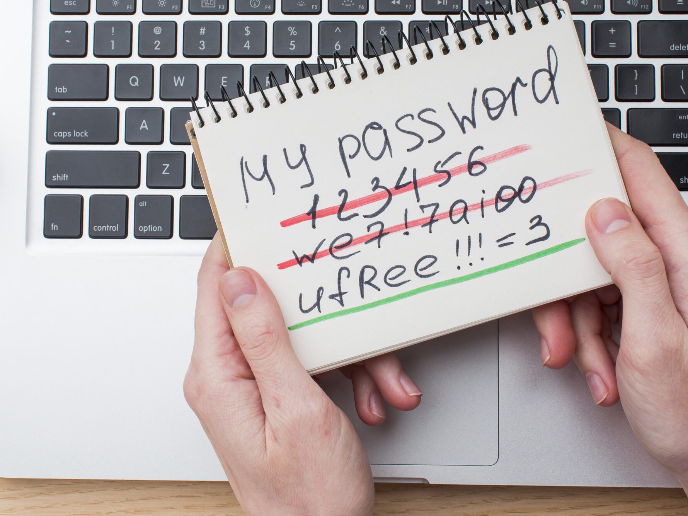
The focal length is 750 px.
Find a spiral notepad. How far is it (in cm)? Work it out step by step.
Location: (413, 183)
Opposite edges: (223, 239), (603, 126)
Apparent span = sqrt((603 - 223)^2 + (239 - 126)^2) = 396 px
Real span: about 13.9 cm
Depth = focal length * real span / apparent span = 750 * 13.9 / 396 = 26.3 cm
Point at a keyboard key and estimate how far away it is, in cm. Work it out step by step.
Location: (92, 169)
Opposite edges: (46, 168), (138, 169)
Apparent span = sqrt((138 - 46)^2 + (169 - 168)^2) = 92 px
Real span: about 3.9 cm
Depth = focal length * real span / apparent span = 750 * 3.9 / 92 = 31.8 cm
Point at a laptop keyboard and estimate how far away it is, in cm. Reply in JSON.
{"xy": [277, 36], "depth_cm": 31.8}
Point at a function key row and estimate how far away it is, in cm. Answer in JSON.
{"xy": [382, 2], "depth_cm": 32.0}
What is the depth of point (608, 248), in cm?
25.5
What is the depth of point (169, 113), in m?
0.317
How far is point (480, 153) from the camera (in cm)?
26.5
